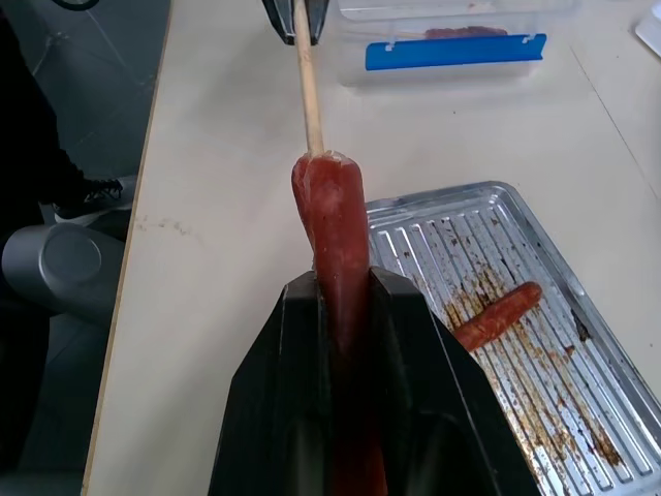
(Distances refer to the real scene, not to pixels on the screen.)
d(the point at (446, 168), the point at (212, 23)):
0.278 m
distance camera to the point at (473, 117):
0.352 m
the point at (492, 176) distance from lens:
0.320 m
